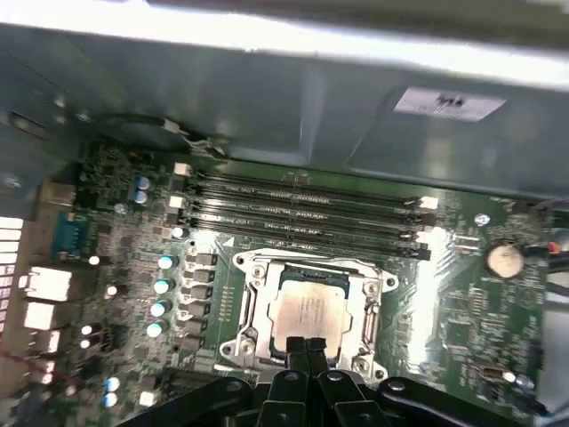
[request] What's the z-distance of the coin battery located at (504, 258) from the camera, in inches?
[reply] approximately 8 in
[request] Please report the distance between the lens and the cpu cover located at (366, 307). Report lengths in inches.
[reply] approximately 8 in
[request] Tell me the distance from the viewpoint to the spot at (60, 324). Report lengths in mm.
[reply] approximately 204 mm
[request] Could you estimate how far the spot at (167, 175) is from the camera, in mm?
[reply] approximately 228 mm
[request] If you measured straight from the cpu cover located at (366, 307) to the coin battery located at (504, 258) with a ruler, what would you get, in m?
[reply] approximately 0.09 m
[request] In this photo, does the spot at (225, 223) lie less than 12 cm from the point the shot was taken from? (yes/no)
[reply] no
